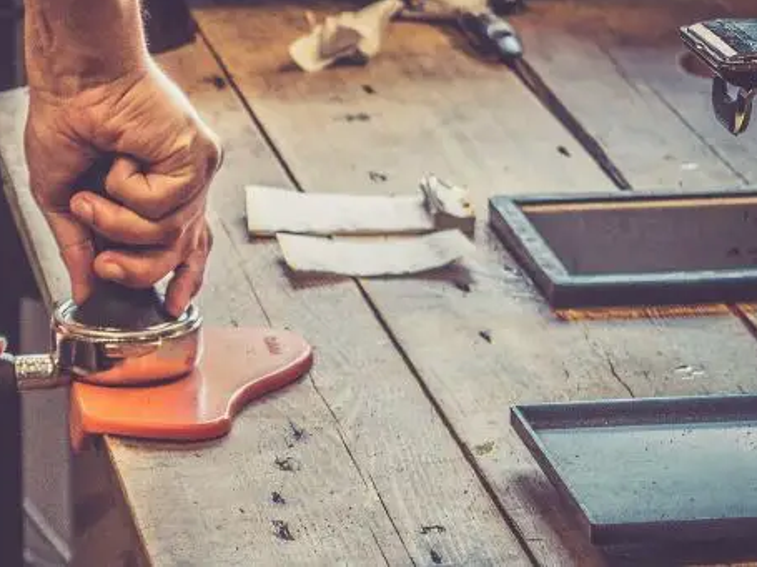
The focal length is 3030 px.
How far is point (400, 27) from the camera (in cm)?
252.0
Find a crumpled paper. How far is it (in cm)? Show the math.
Pixel: (358, 212)
Edges: (247, 213), (471, 210)
Size in the image = sqrt((471 - 247)**2 + (213 - 210)**2) = 224 px
Actual size ~ 15.3 cm
Distance = focal length * actual size / size in the image = 3030 * 15.3 / 224 = 207.0 cm
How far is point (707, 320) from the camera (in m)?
1.904
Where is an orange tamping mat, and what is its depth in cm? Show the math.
Pixel: (197, 391)
Edges: (77, 429), (310, 350)
Size in the image = sqrt((310 - 77)**2 + (429 - 350)**2) = 246 px
Actual size ~ 14.3 cm
Distance = focal length * actual size / size in the image = 3030 * 14.3 / 246 = 176.1 cm
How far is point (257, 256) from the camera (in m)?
2.014
